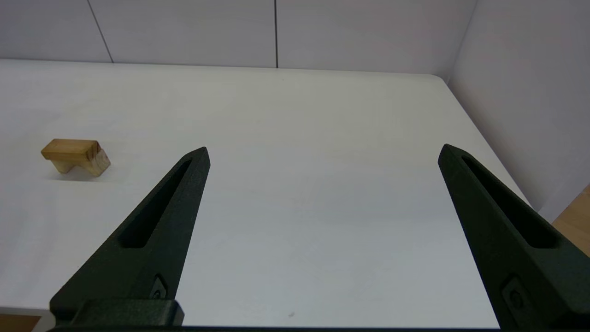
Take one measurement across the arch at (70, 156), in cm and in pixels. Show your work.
Real size ≈ 8.4 cm
Opposite edges: (42, 155), (109, 159)
Apparent size = √((109 - 42)² + (159 - 155)²) = 67 px
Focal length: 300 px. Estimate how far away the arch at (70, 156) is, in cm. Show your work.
Depth = focal length · real size / apparent size = 300 · 8.4 / 67 = 37.6 cm
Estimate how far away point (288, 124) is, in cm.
50.9
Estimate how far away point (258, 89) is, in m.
0.600
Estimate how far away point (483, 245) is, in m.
0.090
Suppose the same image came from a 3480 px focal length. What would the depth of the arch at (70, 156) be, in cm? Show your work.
Depth = focal length · real size / apparent size = 3480 · 8.4 / 67 = 436.3 cm
